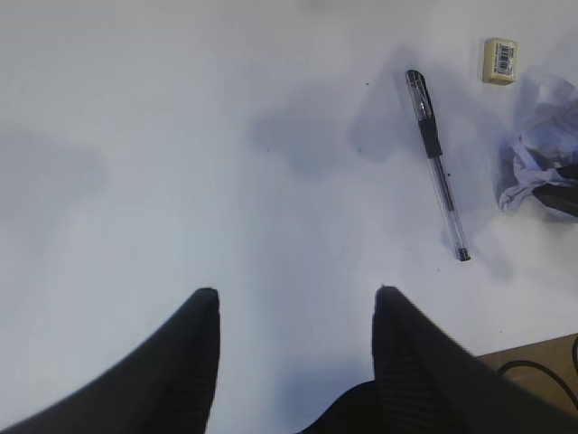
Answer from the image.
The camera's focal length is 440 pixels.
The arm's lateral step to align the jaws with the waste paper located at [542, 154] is 7.4 inches right.
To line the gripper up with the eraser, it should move 6.4 inches right and 2.0 inches up.
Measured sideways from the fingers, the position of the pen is 4.3 inches right.
